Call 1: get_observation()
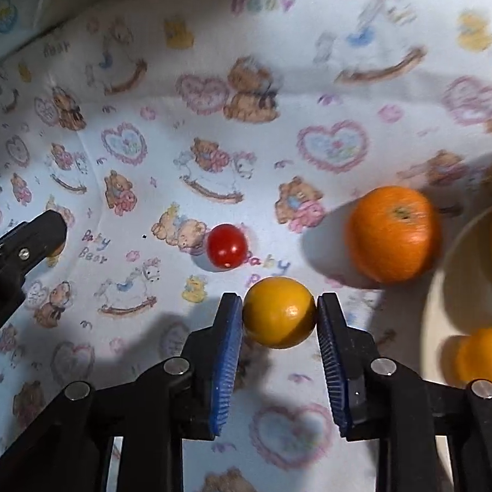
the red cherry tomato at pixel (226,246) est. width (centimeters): 2
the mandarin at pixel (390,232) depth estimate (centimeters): 15
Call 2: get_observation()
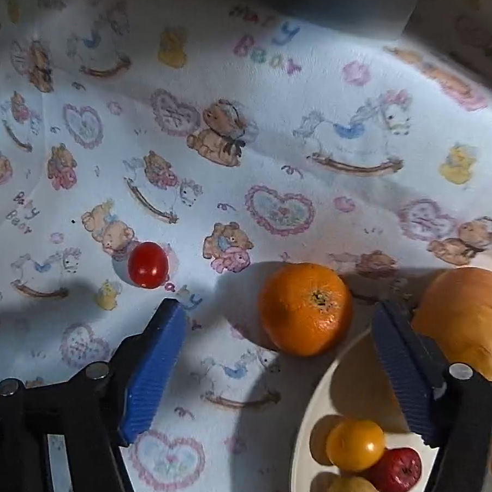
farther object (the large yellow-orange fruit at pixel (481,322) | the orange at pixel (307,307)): orange
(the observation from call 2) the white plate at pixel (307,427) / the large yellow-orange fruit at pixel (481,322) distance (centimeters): 9
